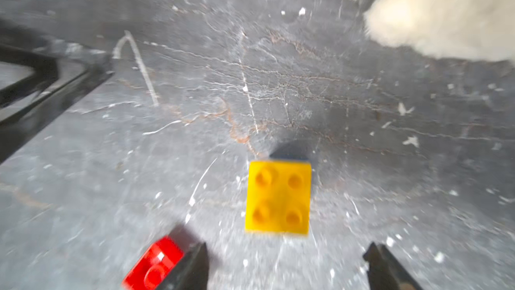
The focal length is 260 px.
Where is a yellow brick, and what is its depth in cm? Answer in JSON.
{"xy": [279, 198], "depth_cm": 13.1}
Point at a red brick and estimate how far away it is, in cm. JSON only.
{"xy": [152, 268], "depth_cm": 18.3}
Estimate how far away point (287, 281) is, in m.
0.197
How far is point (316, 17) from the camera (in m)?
0.223
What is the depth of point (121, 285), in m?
0.203
